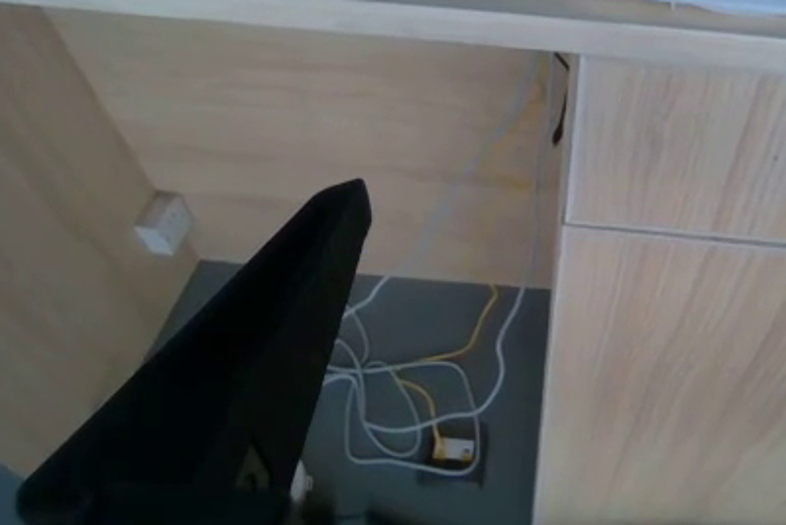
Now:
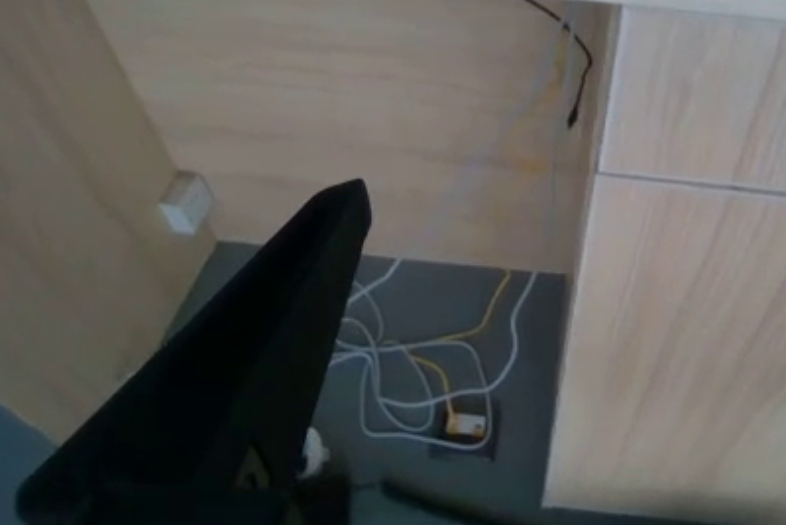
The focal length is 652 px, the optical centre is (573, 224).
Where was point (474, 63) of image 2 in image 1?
[454, 81]
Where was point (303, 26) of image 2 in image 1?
[276, 45]
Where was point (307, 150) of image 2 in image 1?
[286, 169]
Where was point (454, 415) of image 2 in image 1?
[442, 440]
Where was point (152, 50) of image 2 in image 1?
[121, 70]
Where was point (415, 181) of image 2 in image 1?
[398, 200]
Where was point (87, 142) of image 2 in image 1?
[55, 168]
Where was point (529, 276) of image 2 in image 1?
[517, 294]
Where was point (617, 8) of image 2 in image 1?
[576, 56]
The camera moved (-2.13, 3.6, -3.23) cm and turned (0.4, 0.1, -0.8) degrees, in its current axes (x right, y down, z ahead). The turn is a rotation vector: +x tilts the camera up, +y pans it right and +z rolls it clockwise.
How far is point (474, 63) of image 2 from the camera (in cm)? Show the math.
In image 1: (454, 81)
Lens distortion: small
Without the rotation = (454, 81) rotated by (-0.4, -0.1, 0.8) degrees = (455, 84)
Shift in y = 84 - 63 = 21 px
Pixels from centre = 84 - 224 = -140 px
Depth = (focal length * move down - pixels from centre * move ahead) / shift = (652 * 3.6 - (-140) * (-3.23)) / 21 = (2347.2 - 452.2) / 21 = 1895 / 21 = 90.2 cm
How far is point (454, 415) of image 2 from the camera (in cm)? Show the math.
In image 1: (442, 440)
Lens distortion: small
Without the rotation = (442, 440) rotated by (-0.4, -0.1, 0.8) degrees = (437, 443)
Shift in y = 443 - 415 = 28 px
Pixels from centre = 443 - 224 = 219 px
Depth = (focal length * move down - pixels from centre * move ahead) / shift = (652 * 3.6 - 219 * (-3.23)) / 28 = (2347.2 - (-707.37)) / 28 = 3054.57 / 28 = 109.1 cm
